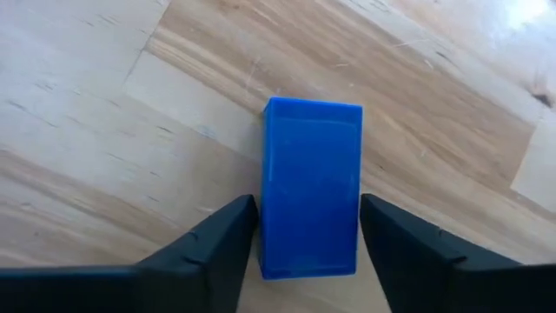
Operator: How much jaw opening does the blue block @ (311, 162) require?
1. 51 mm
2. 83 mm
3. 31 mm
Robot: 3
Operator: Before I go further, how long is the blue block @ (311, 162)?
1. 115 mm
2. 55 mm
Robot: 2
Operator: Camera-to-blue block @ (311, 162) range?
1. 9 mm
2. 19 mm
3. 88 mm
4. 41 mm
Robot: 3
